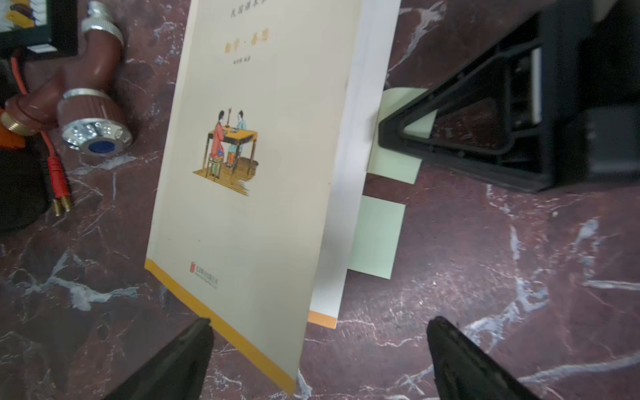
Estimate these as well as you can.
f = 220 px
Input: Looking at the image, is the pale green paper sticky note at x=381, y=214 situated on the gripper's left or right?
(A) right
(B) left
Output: A
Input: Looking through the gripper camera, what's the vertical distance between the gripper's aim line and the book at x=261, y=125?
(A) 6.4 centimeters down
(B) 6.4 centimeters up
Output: B
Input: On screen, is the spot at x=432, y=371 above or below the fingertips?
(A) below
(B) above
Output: A
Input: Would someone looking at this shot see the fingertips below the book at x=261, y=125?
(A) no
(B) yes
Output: B
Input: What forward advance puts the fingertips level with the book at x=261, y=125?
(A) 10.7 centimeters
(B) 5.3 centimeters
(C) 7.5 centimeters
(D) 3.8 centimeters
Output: C
